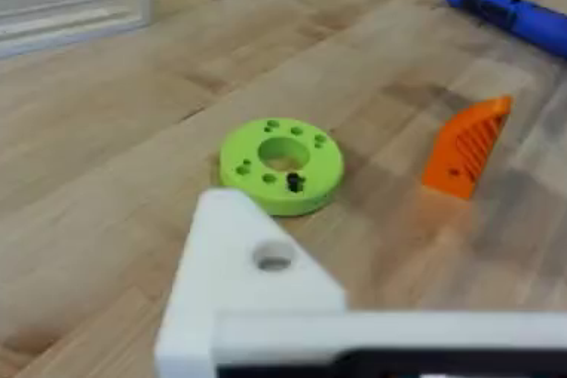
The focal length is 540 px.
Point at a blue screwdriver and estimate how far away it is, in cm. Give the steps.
Location: (526, 18)
Opposite edges: (522, 39), (537, 5)
Apparent span = sqrt((537 - 522)^2 + (39 - 5)^2) = 37 px
Physical span: about 4.3 cm
Depth = focal length * physical span / apparent span = 540 * 4.3 / 37 = 62.8 cm
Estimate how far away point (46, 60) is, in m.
0.457
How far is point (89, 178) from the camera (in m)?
0.363
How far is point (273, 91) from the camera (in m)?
0.481
